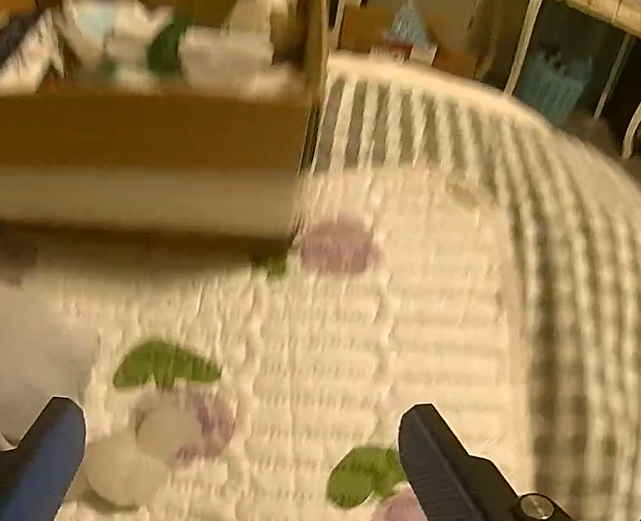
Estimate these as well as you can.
(1) What is the distance between the camera and the spot at x=452, y=468 (inches)? Roughly is fine.
Solution: 3
(2) Judging by depth only, is the spot at x=121, y=158 nearer to the viewer than the spot at x=297, y=323? Write 1 for yes and 0 for no.
Solution: 1
(3) distance from camera to the spot at x=171, y=261 (inches)? Roughly is fine.
Solution: 10
(4) what depth is the spot at x=604, y=177 at
In inches, please. Roughly is fine.
Solution: 13
